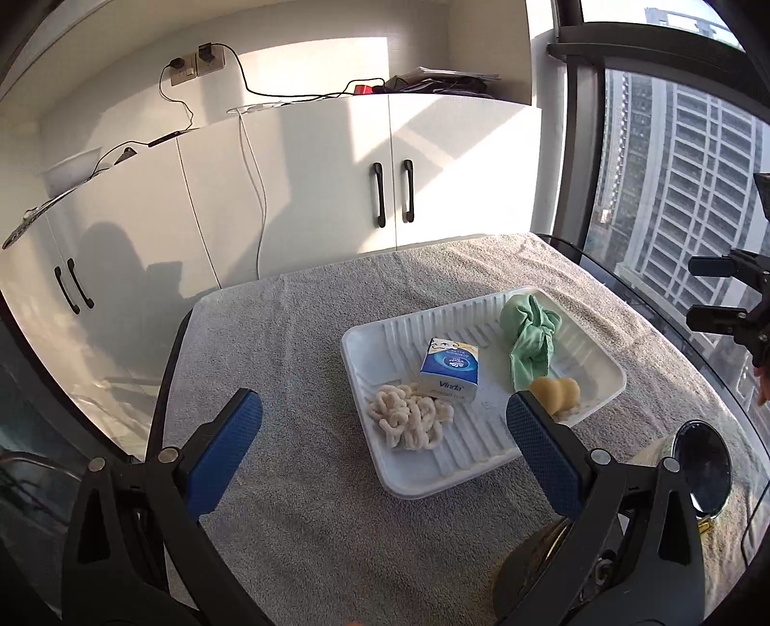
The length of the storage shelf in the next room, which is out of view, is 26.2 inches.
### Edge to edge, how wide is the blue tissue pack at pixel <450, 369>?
approx. 5.3 centimeters

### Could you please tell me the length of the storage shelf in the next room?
26.2 inches

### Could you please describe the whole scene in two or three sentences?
A white ribbed tray sits on a table covered with a grey cloth, holding a blue and white tissue pack, a green cloth, a pale coiled item and a tan rounded object. Dark gripper parts with blue pads reach in from the bottom of the view, near a dark-mouthed cup. White cabinets stand behind the table, and a window on the right looks out on a tall building.

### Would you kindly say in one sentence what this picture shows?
It shows a robot gripper's view of a cloth-covered table with a white tray of small items, in a sunlit room with white cabinets and a window.

